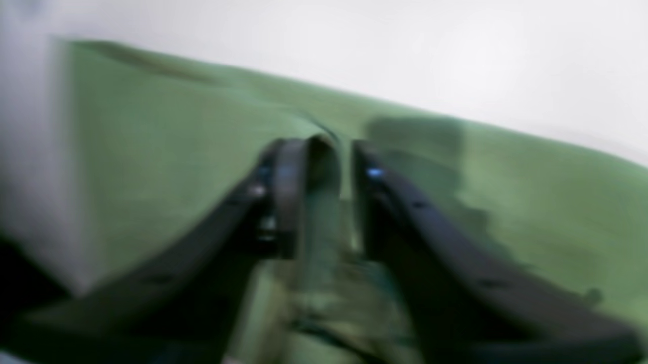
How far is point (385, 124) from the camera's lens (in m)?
0.129

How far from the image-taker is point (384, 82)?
0.437 ft

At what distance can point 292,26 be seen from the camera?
0.472ft

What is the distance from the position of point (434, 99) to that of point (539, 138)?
4.6 centimetres

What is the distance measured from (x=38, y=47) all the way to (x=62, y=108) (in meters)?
0.057

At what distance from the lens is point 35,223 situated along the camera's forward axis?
1.158ft

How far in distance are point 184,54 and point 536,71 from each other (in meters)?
0.191

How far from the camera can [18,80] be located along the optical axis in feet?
0.890

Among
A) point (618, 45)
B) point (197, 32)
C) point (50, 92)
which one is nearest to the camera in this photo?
point (618, 45)

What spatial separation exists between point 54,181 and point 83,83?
14.8 centimetres

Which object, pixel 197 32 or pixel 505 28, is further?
pixel 197 32

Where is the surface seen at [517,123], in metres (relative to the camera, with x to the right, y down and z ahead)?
(0.081, -0.025, 0.116)

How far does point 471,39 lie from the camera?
115mm

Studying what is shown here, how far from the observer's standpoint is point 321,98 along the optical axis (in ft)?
0.468

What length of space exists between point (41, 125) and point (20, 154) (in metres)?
0.080

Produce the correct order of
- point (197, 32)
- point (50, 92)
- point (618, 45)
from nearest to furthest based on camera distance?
point (618, 45), point (197, 32), point (50, 92)

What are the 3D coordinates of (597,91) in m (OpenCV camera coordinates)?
(0.103, -0.034, 0.103)

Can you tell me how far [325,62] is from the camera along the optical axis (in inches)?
5.59

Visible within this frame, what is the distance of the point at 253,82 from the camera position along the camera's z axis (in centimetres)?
15.8

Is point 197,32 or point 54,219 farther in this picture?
point 54,219

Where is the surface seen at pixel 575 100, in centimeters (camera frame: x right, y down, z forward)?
(9.8, -3.2, 10.6)

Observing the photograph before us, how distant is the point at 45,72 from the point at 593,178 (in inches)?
15.75
